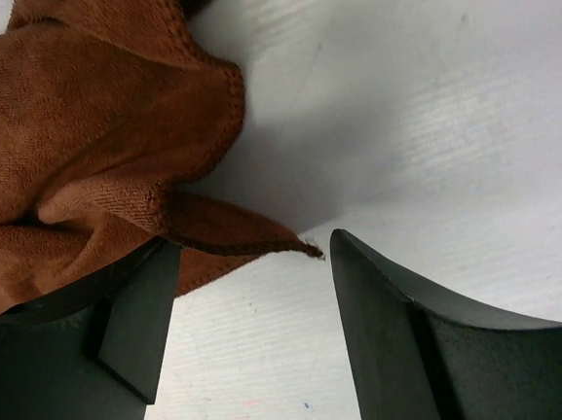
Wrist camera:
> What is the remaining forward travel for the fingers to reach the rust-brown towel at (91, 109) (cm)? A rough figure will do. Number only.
4
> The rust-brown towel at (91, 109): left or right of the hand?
left
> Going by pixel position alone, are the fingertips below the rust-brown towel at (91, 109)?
yes
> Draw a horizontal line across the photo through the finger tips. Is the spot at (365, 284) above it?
no
